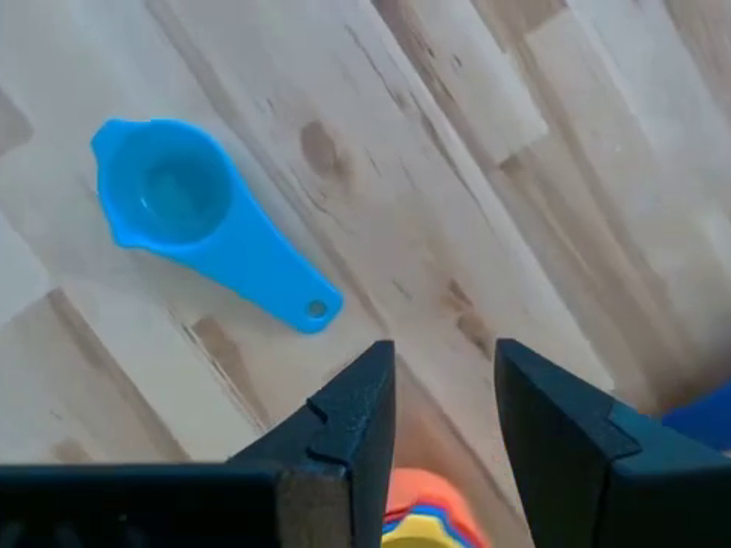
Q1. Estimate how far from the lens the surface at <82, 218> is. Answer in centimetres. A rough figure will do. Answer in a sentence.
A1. The depth of the surface at <82, 218> is 27 cm.

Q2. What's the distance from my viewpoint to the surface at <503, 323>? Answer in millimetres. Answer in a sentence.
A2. From the viewpoint of this photo, the surface at <503, 323> is 271 mm away.

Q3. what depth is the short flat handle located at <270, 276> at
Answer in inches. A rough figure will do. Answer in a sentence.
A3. The estimated depth of the short flat handle located at <270, 276> from the camera is 10 in.

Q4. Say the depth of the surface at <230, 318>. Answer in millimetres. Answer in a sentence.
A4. Looking through the camera, the surface at <230, 318> is about 274 mm away.

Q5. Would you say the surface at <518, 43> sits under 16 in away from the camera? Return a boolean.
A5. True

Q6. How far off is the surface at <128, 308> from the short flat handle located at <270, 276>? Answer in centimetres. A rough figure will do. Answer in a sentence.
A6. The distance separating the short flat handle located at <270, 276> and the surface at <128, 308> is roughly 8 cm.

